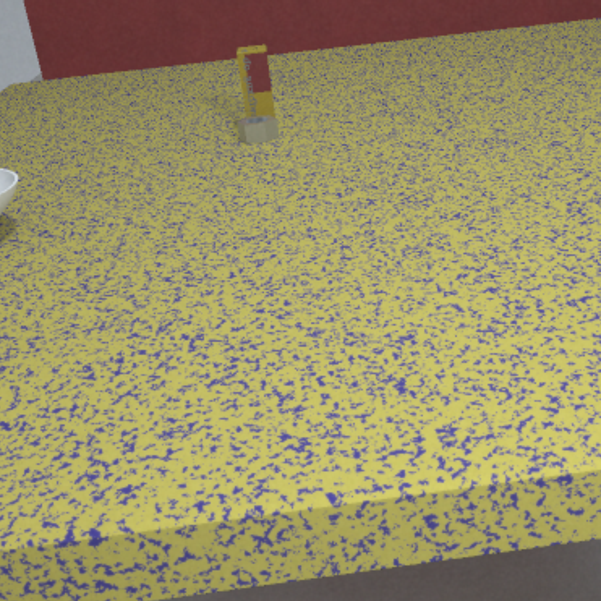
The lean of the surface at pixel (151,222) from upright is 90 degrees.
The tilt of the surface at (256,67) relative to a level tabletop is 90 degrees.
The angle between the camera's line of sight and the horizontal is 25 degrees.
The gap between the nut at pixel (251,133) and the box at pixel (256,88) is 1.6 centimeters.
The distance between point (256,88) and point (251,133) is 4.9 centimeters.
